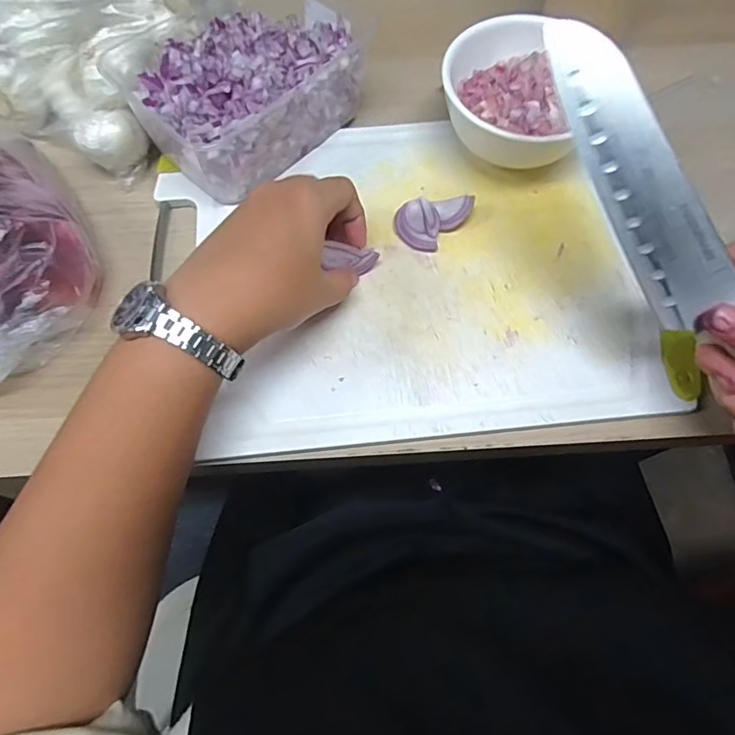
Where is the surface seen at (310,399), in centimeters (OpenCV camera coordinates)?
(-3.5, 2.0, 31.6)

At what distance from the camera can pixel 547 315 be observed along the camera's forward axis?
0.337 meters

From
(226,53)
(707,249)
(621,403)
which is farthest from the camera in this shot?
(226,53)

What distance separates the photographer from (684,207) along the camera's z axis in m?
0.252

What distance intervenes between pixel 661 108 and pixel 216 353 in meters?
0.440

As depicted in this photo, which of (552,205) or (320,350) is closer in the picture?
(320,350)

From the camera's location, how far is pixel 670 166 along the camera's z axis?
0.250 m

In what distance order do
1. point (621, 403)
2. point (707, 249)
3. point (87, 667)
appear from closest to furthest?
point (87, 667) → point (707, 249) → point (621, 403)

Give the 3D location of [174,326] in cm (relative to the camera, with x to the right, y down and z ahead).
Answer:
(-8.6, -1.8, 22.8)

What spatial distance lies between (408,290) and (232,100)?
0.560 feet

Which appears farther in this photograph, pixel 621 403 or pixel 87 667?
pixel 621 403

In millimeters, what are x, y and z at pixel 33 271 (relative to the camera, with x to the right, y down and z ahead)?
(-191, -55, 292)

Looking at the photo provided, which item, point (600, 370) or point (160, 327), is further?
point (600, 370)

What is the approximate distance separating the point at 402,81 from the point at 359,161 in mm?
105

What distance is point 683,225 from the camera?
0.254 meters

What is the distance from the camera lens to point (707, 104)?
424 millimetres

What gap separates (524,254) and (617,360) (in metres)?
0.095

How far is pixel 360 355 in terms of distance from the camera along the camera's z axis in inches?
12.89

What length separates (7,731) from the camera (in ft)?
0.678

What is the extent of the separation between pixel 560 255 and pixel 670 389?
112mm

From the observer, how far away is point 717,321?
247 millimetres

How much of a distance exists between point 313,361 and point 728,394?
22.8 cm

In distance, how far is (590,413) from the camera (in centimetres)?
31.1
